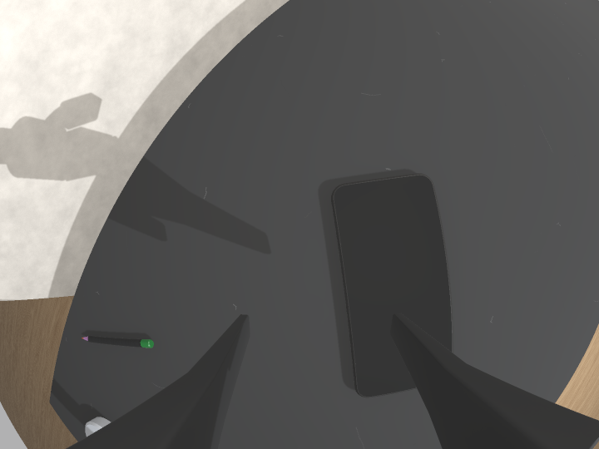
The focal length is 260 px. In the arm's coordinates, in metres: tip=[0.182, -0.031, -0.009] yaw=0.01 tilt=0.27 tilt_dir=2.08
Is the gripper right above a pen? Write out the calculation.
Pen: pixel (121, 342)
Going straight down, the gripper lands at: (326, 303)
Offset right in the picture ≈ -0.191 m
Offset up in the picture ≈ -0.058 m
Picture right, in the arm's axes = (cos(yaw), sin(yaw)) = (cos(0.01), sin(0.01)) = (1.000, 0.010)
Picture up, in the arm's axes = (-sin(yaw), cos(yaw)) = (-0.010, 1.000)
Move = offset right × picture right + offset up × picture up = -0.191 × (1.000, 0.010) + (-0.058) × (-0.010, 1.000) = (-0.190, -0.060) m
New position = tip + move = (0.182, -0.031) + (-0.190, -0.060) = (-0.008, -0.091) m
Length of the move = √((-0.190)² + (-0.060)²) = 0.199 m
Lined up (within 0.02 m)? 0.199 ≥ 0.02, so no
